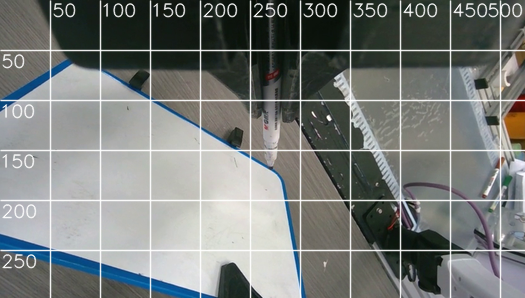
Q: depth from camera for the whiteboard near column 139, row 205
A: 22.1 centimeters
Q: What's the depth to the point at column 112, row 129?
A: 25.7 centimeters
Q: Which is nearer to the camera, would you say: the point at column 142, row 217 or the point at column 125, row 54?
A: the point at column 125, row 54
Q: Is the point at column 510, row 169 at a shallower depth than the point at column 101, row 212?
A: no
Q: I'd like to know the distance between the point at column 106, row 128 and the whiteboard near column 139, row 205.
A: 8.6 centimeters
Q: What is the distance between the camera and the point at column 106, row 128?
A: 25.3 centimeters
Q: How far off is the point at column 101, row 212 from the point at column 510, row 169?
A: 105.6 centimeters
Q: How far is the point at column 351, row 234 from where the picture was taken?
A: 52.2 centimeters
